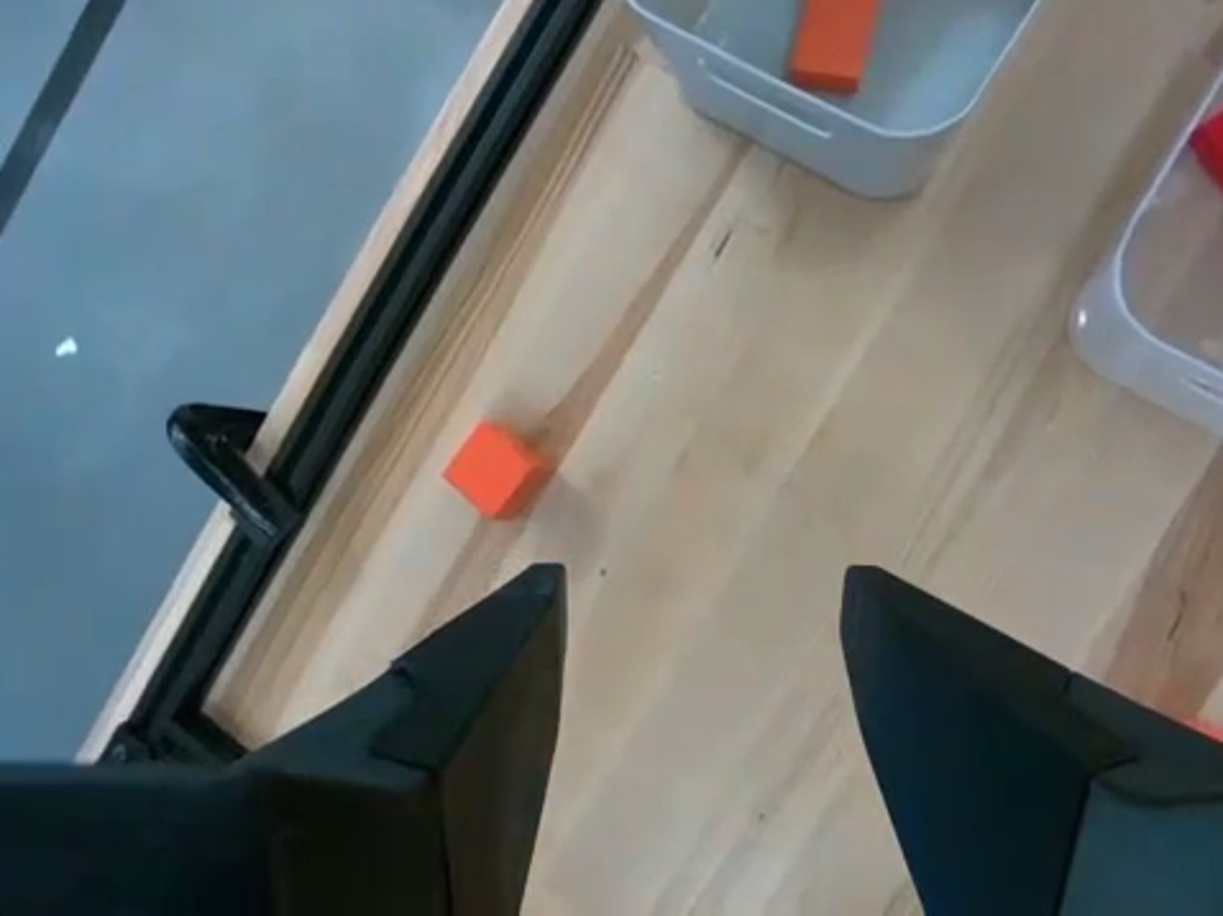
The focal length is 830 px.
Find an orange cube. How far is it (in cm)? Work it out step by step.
Pixel: (489, 469)
Edges: (464, 445), (531, 501)
Size in pixels = sqrt((531 - 464)^2 + (501 - 445)^2) = 87 px
Actual size: about 3.7 cm
Depth = focal length * actual size / size in pixels = 830 * 3.7 / 87 = 35.3 cm
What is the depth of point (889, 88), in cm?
34.9
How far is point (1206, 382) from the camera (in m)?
0.291
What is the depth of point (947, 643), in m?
0.082
